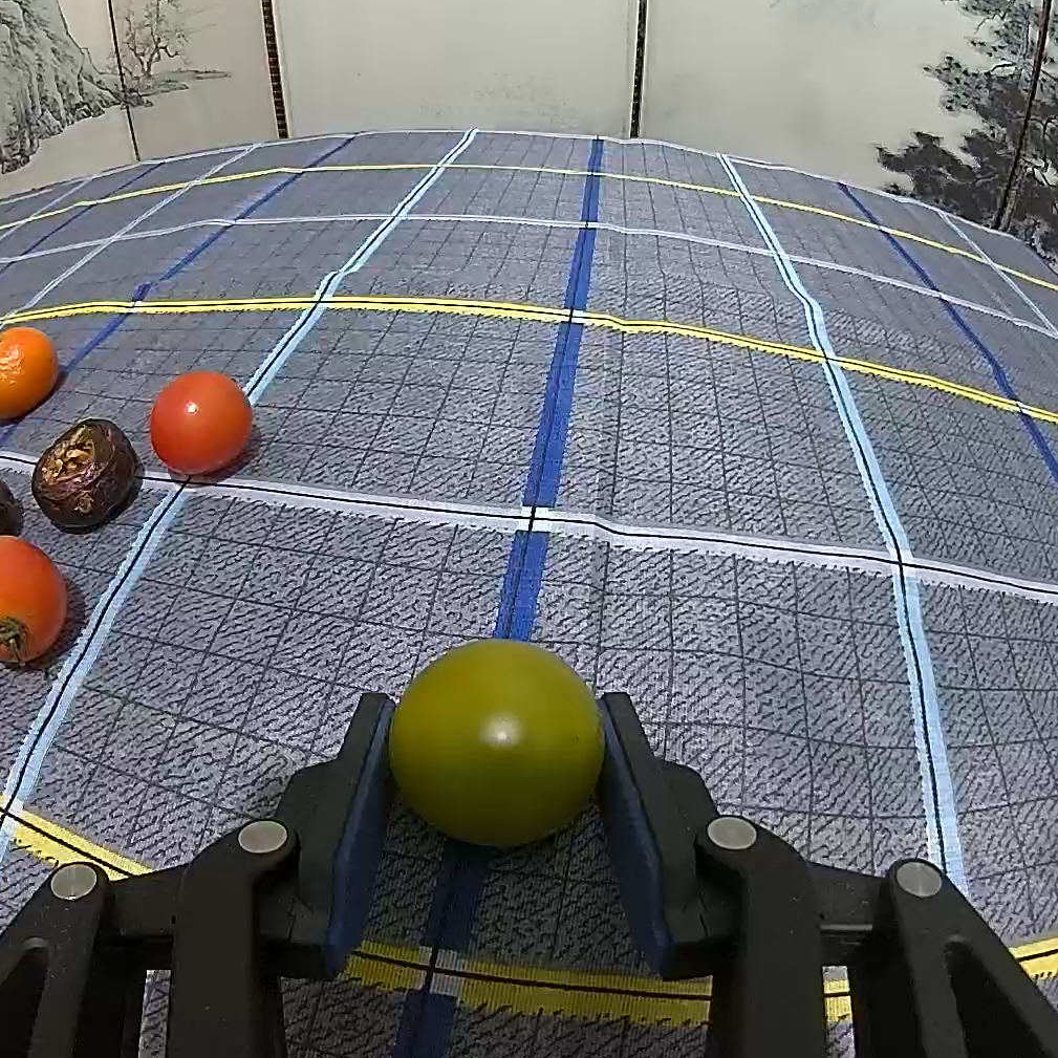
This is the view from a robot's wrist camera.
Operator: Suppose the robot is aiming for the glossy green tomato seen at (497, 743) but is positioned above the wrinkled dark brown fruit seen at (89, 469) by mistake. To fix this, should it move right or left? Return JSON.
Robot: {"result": "right"}
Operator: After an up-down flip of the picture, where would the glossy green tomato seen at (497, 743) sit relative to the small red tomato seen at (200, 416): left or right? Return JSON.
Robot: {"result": "right"}
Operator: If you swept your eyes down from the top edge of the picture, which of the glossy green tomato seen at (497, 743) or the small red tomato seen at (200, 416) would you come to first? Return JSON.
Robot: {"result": "the small red tomato"}
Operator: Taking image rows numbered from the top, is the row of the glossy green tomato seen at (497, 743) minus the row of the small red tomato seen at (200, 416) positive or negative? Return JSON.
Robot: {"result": "positive"}
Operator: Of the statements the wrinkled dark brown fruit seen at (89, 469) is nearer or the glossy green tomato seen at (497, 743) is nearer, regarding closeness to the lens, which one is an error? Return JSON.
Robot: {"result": "the wrinkled dark brown fruit is nearer"}
